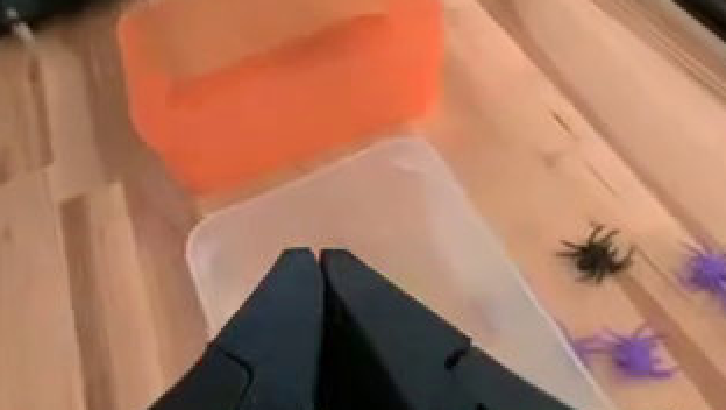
[INFO] farther object (the surface at (57, 5) | the surface at (585, 22)): surface at (57, 5)
[INFO] farther object (the surface at (282, 64) | the surface at (108, 394)): surface at (282, 64)
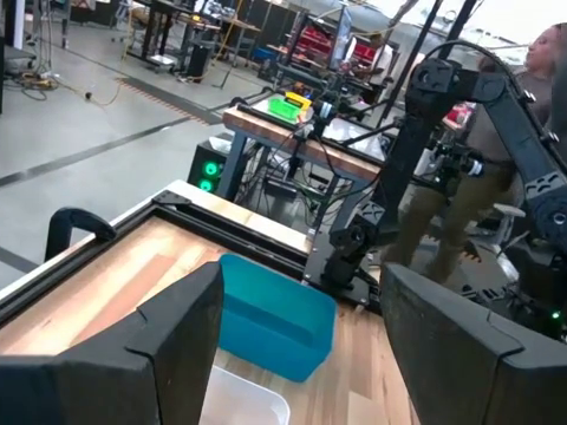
[INFO] farther object (the surface at (106, 210) | the surface at (320, 254)): surface at (106, 210)
[INFO] farther object (the surface at (418, 315) | the surface at (104, 21)): surface at (104, 21)
